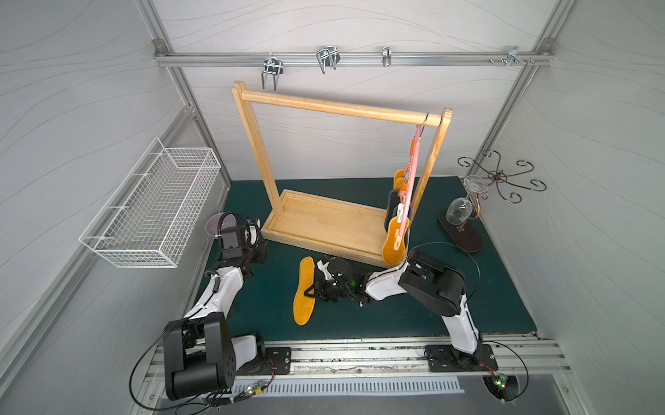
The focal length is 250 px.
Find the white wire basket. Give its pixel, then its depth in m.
(152, 215), 0.703 m
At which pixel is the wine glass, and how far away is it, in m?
(459, 211), 0.870 m
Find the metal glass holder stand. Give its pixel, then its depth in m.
(469, 233), 1.036 m
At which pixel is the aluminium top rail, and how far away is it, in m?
(499, 58), 0.813 m
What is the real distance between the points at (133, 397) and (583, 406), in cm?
106.6
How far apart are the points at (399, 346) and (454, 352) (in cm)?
16.9
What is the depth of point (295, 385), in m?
0.715
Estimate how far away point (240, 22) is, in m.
0.765
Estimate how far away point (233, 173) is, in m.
1.231
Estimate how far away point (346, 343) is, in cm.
79.3
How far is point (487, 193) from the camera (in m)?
0.866
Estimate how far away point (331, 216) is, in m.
1.110
